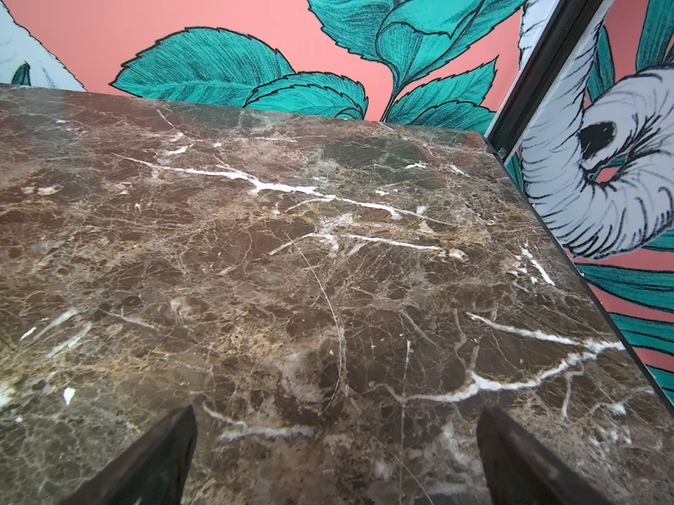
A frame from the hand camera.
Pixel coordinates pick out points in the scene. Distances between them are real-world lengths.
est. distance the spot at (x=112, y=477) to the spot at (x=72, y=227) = 214 mm
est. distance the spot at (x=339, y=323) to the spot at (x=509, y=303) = 131 mm
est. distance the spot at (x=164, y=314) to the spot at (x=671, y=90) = 436 mm
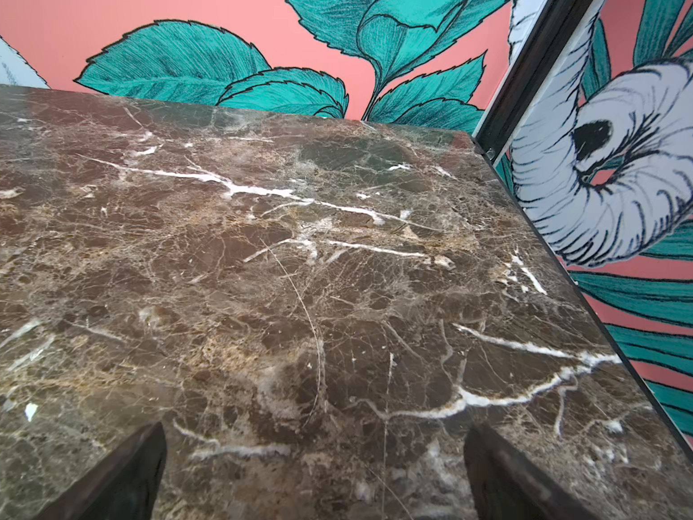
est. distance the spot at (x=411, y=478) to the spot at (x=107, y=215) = 256 mm
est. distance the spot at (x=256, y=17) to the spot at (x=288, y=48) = 42 mm
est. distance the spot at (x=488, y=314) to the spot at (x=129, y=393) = 227 mm
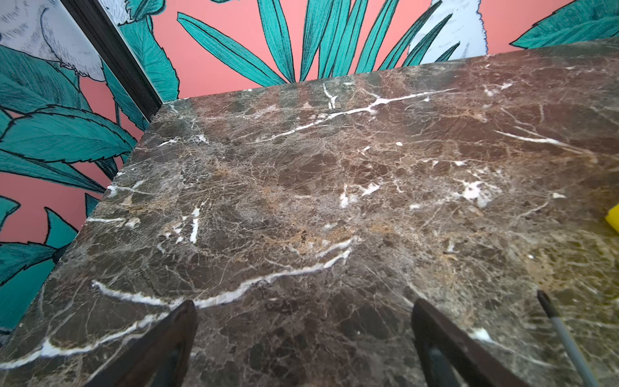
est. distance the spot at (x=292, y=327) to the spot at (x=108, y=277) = 170 mm
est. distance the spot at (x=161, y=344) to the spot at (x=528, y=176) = 289 mm
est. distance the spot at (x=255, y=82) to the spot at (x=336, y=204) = 290 mm
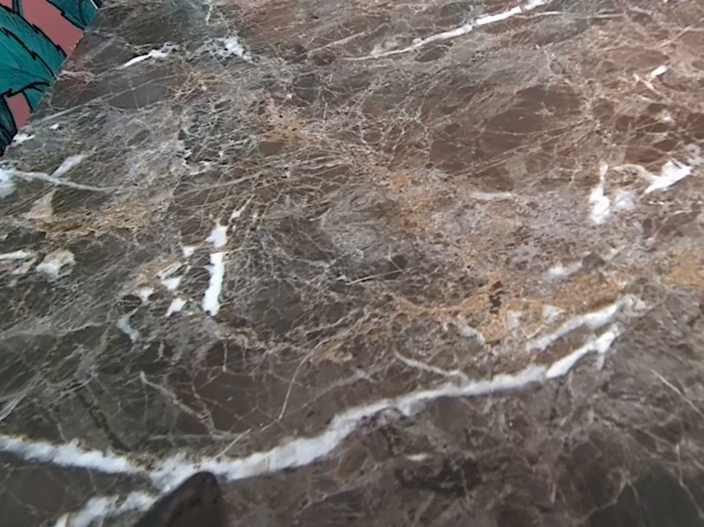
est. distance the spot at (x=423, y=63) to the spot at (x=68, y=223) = 165 mm
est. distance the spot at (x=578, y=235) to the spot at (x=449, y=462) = 82 mm
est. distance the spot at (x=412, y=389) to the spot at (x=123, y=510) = 89 mm
